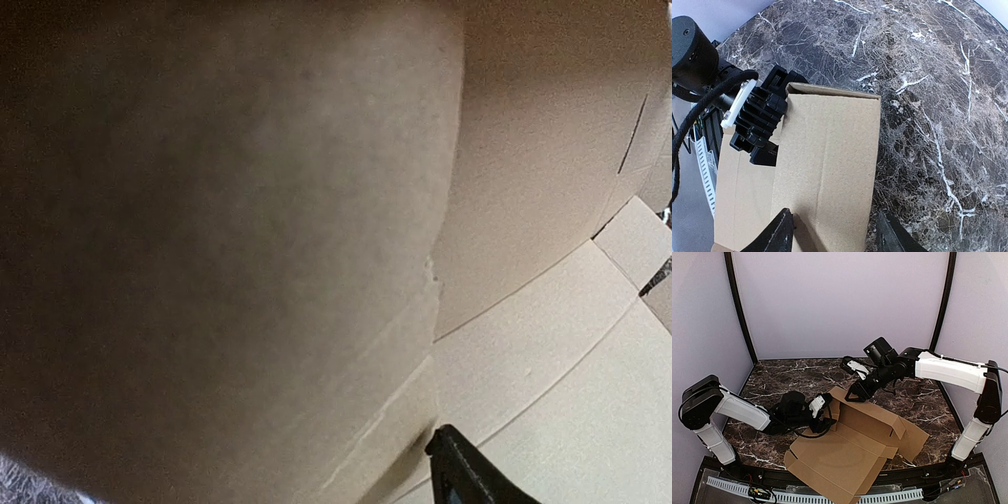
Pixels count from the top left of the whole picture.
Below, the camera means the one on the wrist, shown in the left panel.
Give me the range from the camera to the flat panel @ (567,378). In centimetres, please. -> about 16.5 cm
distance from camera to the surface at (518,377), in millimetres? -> about 169 mm
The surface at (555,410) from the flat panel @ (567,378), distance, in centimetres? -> about 2.1 cm
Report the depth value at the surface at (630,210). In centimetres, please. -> about 24.6 cm
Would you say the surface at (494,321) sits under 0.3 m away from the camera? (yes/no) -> yes
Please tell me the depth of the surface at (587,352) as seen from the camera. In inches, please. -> about 6.9 in
